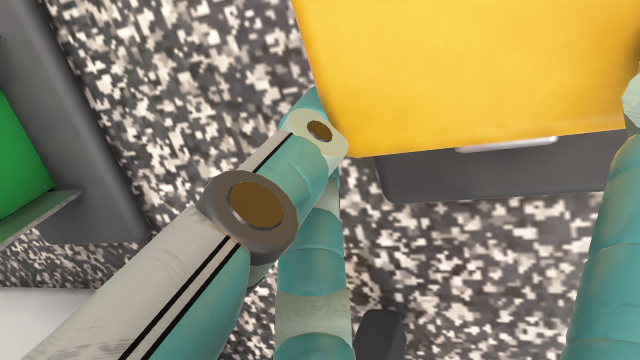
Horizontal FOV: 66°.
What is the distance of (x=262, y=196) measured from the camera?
0.087m

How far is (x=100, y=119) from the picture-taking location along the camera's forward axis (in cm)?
27.0

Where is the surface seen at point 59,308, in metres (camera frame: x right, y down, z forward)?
(-0.171, 0.084, 0.323)

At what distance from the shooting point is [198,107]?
0.794 ft

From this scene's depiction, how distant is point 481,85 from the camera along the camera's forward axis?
0.328ft

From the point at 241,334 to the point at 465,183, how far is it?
7.59 inches

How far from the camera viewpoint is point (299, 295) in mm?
118

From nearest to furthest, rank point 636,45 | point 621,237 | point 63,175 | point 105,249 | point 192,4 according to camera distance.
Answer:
point 621,237 < point 636,45 < point 192,4 < point 63,175 < point 105,249

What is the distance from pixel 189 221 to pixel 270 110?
0.155m

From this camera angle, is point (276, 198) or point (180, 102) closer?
point (276, 198)

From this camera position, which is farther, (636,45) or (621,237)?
(636,45)

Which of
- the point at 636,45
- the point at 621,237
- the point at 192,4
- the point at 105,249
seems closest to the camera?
the point at 621,237

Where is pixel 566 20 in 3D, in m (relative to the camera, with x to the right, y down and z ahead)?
(0.045, -0.029, 0.089)

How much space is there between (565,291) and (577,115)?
151mm

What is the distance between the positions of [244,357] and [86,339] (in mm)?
293

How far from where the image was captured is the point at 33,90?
25.7 cm

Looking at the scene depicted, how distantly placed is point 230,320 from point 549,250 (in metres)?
0.181

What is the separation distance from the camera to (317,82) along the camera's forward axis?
0.375ft

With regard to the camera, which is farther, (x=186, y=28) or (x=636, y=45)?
(x=186, y=28)

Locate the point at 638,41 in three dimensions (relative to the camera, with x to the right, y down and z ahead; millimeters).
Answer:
(56, -25, 87)

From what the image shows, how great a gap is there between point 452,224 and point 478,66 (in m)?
0.136

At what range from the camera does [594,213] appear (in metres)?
0.198

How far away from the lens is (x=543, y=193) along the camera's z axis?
0.617 feet
